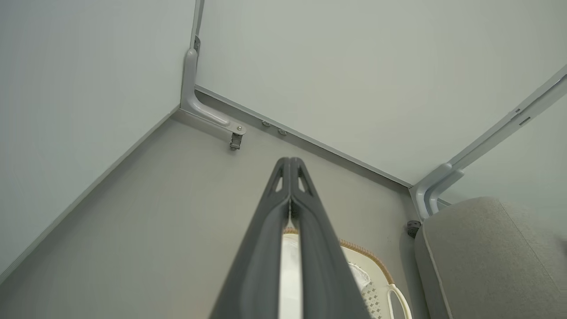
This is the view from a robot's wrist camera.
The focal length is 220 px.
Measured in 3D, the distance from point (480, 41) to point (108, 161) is 0.915 metres.
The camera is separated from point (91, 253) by 0.395 metres.
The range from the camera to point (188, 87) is 0.597 metres.
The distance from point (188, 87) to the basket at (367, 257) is 0.623 metres.
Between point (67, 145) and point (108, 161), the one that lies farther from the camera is point (108, 161).
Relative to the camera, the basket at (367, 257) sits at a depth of 0.466 metres.
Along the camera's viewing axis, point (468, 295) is 0.459 metres out.
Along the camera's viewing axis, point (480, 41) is 0.529 metres out.
